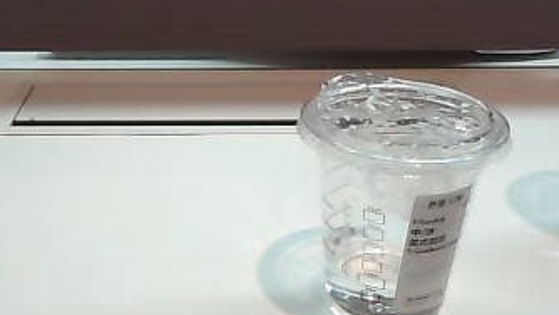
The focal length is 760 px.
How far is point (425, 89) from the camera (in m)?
0.37
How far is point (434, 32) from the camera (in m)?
0.72
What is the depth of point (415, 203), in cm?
33.9
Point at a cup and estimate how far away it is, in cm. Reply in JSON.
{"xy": [400, 206], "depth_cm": 34.1}
